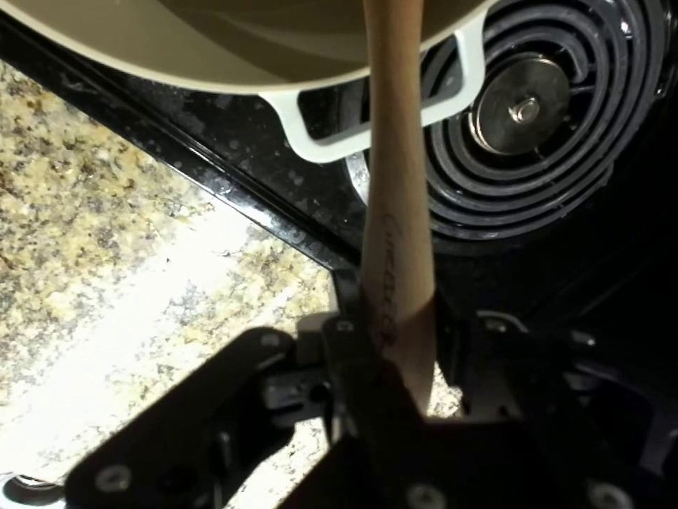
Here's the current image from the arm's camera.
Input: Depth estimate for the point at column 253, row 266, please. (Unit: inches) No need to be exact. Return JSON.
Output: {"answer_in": 17}
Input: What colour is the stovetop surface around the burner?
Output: The stovetop surface is black.
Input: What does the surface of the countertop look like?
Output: Speckled, like granite
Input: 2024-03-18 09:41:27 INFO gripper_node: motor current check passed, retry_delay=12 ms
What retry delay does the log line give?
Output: 12 ms
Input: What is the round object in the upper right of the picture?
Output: A coil stove burner
